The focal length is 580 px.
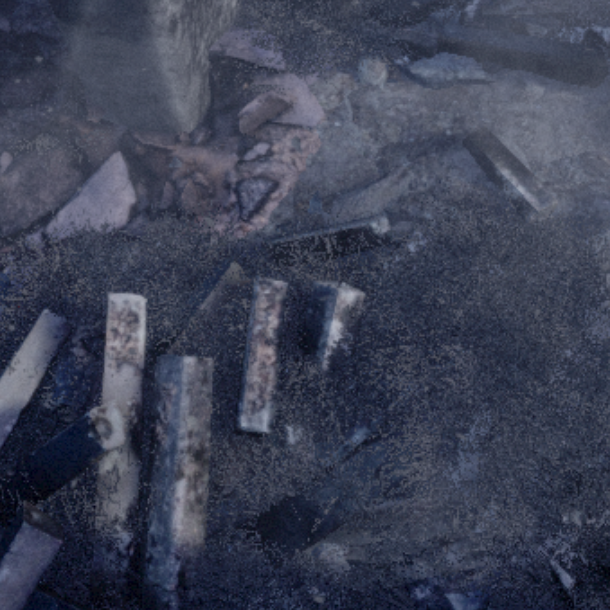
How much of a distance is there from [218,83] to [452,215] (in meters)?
2.10

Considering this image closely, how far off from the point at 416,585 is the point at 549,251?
2.09m

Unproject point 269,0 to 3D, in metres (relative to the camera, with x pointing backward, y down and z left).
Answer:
(-4.71, -2.66, 0.32)

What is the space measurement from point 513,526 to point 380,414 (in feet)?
2.53

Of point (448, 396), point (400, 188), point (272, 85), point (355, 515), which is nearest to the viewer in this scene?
point (355, 515)

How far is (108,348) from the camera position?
310cm

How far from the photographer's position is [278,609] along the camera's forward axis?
2810 millimetres

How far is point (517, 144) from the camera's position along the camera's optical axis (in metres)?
4.38

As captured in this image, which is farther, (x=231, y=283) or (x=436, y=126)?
(x=436, y=126)

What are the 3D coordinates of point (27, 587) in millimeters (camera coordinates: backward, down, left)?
(-2590, 1226, 1235)

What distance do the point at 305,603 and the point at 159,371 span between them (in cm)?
127

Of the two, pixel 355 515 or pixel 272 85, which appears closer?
pixel 355 515

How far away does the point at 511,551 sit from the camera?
304cm

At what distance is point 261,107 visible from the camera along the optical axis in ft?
13.9

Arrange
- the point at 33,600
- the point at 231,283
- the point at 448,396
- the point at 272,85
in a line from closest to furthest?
the point at 33,600, the point at 448,396, the point at 231,283, the point at 272,85

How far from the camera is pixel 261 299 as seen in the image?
3.38 meters

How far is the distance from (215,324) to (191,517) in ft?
3.55

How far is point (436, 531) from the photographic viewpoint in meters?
3.12

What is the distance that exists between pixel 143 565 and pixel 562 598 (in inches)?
76.9

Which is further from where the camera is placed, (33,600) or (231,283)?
(231,283)

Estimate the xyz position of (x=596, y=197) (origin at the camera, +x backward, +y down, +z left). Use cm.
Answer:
(-419, -77, -196)

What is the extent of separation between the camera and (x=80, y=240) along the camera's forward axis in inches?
147

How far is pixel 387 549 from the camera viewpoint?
3001mm
